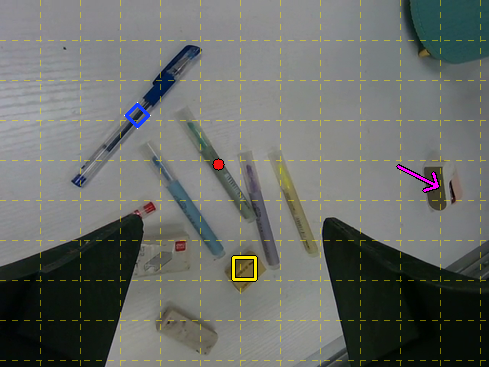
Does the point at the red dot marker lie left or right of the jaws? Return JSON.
{"estimate": "left"}
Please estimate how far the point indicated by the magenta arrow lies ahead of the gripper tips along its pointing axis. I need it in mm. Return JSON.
{"estimate_mm": 162}
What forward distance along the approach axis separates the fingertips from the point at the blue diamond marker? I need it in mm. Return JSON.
{"estimate_mm": 112}
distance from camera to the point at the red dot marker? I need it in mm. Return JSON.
{"estimate_mm": 262}
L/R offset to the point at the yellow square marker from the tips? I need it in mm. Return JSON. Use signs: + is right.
{"right_mm": 8}
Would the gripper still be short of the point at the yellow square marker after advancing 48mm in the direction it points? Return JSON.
{"estimate": false}
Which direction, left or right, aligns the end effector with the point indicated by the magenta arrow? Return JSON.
{"estimate": "right"}
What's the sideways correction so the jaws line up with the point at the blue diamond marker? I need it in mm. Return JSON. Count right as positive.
{"right_mm": -77}
